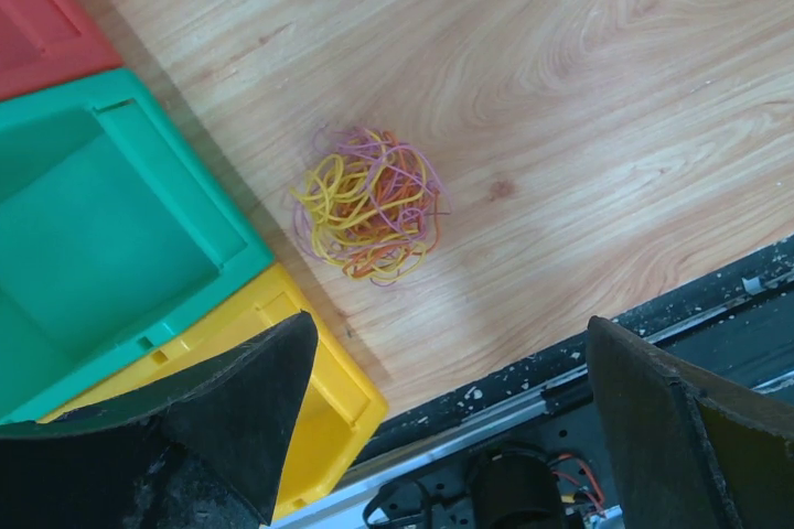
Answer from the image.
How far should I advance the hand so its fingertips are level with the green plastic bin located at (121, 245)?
Around 0.115 meters forward.
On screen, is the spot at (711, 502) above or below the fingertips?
In the image, the spot at (711, 502) is below the fingertips.
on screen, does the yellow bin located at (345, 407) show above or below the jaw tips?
In the 2D image, the yellow bin located at (345, 407) is below the jaw tips.
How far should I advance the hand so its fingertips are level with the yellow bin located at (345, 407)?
Around 0.037 meters forward.
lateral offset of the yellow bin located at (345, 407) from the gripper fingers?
Something like 0.065 meters left.
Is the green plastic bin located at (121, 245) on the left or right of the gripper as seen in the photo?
Left!
